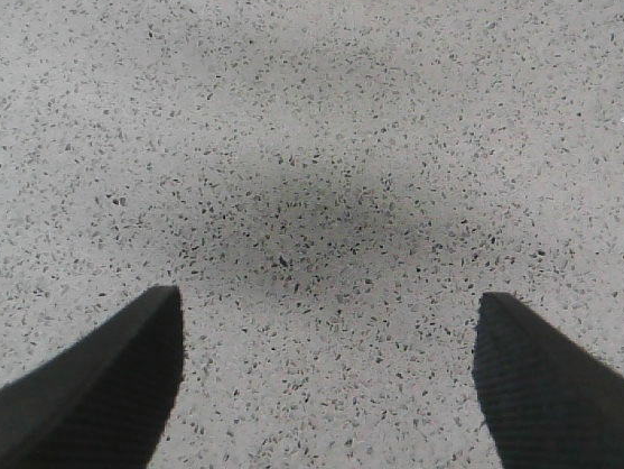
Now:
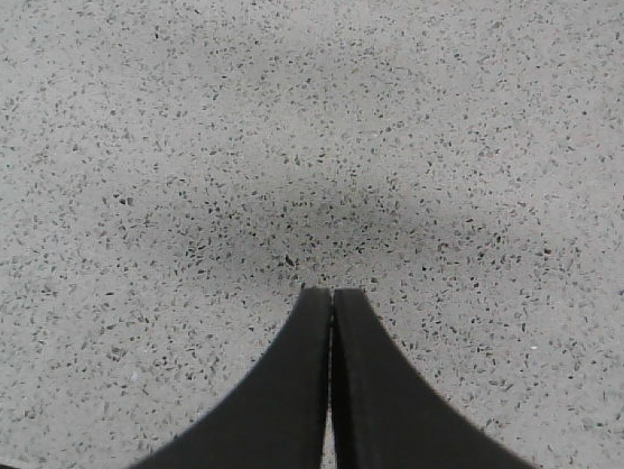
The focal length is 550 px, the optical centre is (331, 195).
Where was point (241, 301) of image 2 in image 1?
[235, 302]
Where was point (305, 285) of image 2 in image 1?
[299, 286]
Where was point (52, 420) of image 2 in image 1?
hidden
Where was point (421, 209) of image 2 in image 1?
[416, 210]
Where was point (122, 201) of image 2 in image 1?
[115, 201]
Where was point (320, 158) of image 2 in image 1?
[315, 159]
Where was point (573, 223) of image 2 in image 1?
[567, 225]
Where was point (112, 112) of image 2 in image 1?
[105, 112]
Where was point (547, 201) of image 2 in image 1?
[541, 202]
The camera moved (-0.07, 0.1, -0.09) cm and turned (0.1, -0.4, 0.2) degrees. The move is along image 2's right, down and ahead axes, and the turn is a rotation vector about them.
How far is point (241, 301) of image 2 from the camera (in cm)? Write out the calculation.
Match in image 1: (235, 302)
Lens distortion: small
Corrected for the turn = (235, 302) rotated by (-0.1, 0.4, -0.2) degrees = (239, 303)
Parallax in x = 239 − 241 = -2 px, too small to triangulate
Estimated depth ≈ 25.0 cm
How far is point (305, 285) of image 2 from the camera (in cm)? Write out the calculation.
Match in image 1: (299, 286)
Lens distortion: small
Corrected for the turn = (299, 286) rotated by (-0.1, 0.4, -0.2) degrees = (303, 287)
Parallax in x = 303 − 305 = -2 px, too small to triangulate
Estimated depth ≈ 25.1 cm
